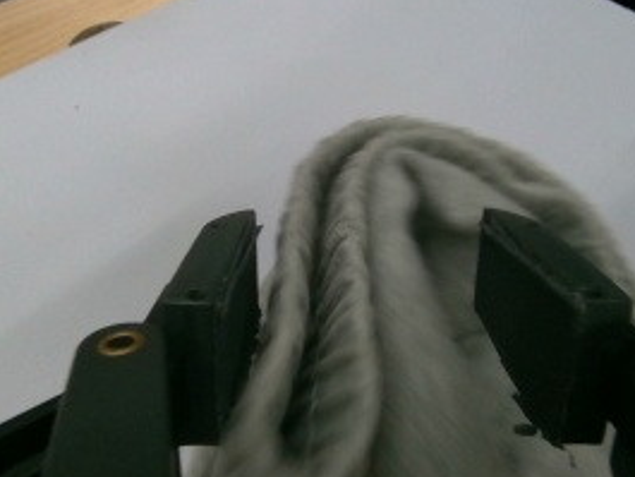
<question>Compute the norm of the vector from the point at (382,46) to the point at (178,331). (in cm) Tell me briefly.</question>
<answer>The 3D distance between the point at (382,46) and the point at (178,331) comes to 25.7 cm.</answer>
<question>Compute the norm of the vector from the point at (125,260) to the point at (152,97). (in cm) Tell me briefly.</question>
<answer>The 3D distance between the point at (125,260) and the point at (152,97) comes to 9.5 cm.</answer>
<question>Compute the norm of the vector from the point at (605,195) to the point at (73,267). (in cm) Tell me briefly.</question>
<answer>The 3D distance between the point at (605,195) and the point at (73,267) comes to 23.6 cm.</answer>
